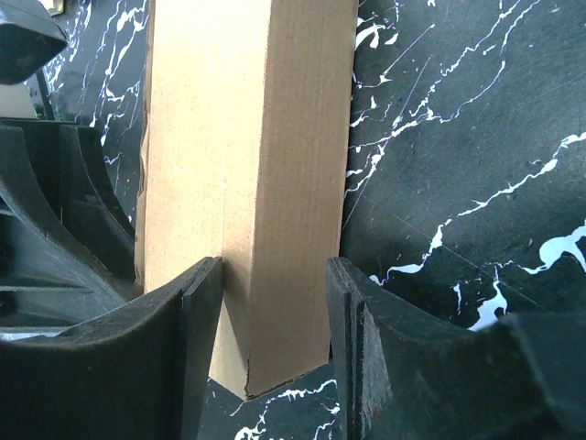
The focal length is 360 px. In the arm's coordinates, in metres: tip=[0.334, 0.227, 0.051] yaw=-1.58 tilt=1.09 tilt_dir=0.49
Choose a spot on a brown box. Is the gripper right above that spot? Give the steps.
Brown box: pixel (244, 144)
Where the gripper would land: (274, 264)
Error right in the picture ≈ 0.002 m
Error up in the picture ≈ 0.046 m
Picture right, in the arm's axes = (cos(yaw), sin(yaw)) = (cos(-1.58), sin(-1.58)) = (-0.009, -1.000)
Picture up, in the arm's axes = (-sin(yaw), cos(yaw)) = (1.000, -0.009)
Move = error right × picture right + error up × picture up = 0.002 × (-0.009, -1.000) + 0.046 × (1.000, -0.009) = (0.046, -0.002) m
New position = tip + move = (0.334, 0.227) + (0.046, -0.002) = (0.380, 0.225) m
Distance to move = √(0.046² + (-0.002)²) = 0.046 m
Lined up (within 0.02 m)? 0.046 ≥ 0.02, so no
